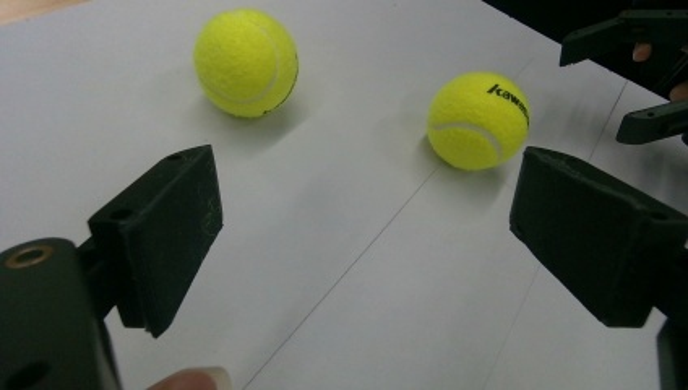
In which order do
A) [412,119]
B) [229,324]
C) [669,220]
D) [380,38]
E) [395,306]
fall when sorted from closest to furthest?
[669,220] < [229,324] < [395,306] < [412,119] < [380,38]

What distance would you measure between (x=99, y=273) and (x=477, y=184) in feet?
0.795

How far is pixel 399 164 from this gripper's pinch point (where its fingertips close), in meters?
0.151

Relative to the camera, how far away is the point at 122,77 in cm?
24.7

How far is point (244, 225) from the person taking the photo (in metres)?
0.202

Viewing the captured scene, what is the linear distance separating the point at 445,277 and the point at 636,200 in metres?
0.152

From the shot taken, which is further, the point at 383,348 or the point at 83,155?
the point at 83,155

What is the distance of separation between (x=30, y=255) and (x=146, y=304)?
2.1 centimetres

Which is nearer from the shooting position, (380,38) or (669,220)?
(669,220)

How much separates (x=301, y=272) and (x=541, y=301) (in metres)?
0.148

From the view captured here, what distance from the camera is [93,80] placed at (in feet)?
0.787

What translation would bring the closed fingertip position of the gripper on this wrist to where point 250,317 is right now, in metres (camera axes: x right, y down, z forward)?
(-0.051, 0.066, 0.068)

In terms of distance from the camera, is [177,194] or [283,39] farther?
[283,39]

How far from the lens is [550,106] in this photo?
1.093 ft

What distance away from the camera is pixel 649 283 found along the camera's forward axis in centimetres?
6.8

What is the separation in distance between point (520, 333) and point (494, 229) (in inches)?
2.66

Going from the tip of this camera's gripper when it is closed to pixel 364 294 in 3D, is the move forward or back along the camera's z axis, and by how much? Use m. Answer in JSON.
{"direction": "forward", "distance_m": 0.087}

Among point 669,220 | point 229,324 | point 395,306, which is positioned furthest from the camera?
point 395,306

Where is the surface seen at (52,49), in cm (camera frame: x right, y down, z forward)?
(-20.7, -10.3, 24.8)

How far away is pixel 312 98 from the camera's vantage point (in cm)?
27.2

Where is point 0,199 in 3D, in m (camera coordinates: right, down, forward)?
(-0.180, 0.002, 0.183)

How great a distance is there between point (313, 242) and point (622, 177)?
271mm

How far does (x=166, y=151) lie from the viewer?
0.219 m

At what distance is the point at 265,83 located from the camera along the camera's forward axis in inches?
8.32

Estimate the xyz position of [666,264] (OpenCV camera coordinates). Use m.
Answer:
(0.060, 0.013, 0.065)

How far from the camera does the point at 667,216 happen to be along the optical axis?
2.49 inches

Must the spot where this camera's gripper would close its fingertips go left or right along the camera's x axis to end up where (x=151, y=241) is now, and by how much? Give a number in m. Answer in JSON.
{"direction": "left", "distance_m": 0.042}
